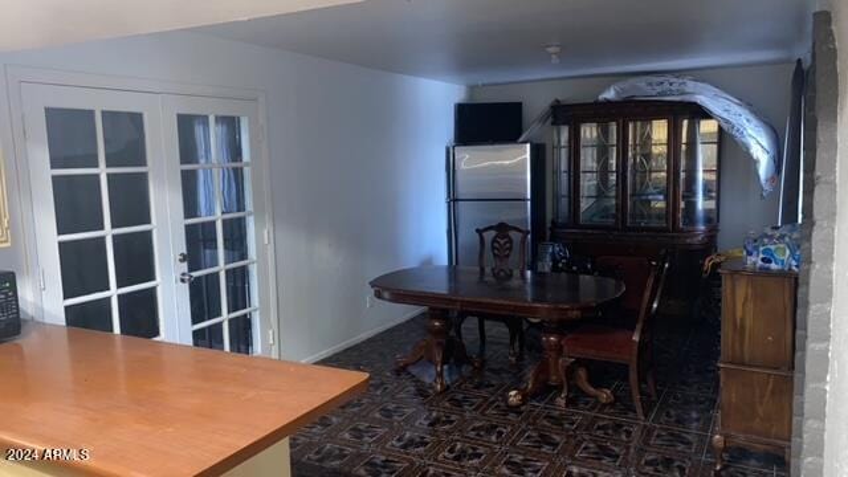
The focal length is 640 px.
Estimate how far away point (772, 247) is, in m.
2.781
